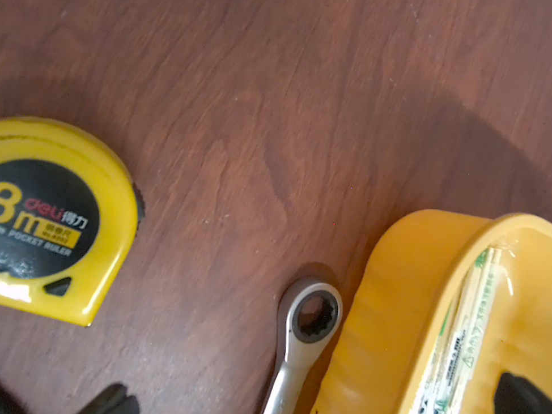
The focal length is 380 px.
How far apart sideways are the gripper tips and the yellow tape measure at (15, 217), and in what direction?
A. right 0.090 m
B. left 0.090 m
B. left 0.090 m
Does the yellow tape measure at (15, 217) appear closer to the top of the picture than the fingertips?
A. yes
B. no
A. yes
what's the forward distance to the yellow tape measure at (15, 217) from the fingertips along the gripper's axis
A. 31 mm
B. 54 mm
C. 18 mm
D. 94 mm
A. 31 mm
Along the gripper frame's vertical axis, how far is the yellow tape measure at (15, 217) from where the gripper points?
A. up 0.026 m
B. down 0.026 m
A. up 0.026 m
